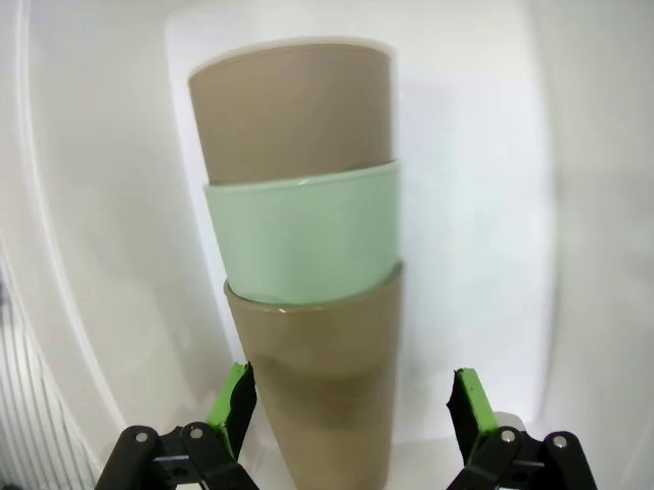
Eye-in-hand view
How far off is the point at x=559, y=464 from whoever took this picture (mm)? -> 67 mm
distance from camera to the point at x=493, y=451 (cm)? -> 7.8 cm
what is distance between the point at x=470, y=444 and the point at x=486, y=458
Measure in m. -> 0.018 m
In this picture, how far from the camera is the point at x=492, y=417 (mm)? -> 92 mm
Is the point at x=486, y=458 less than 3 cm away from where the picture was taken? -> no
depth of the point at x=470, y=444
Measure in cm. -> 9.4 cm
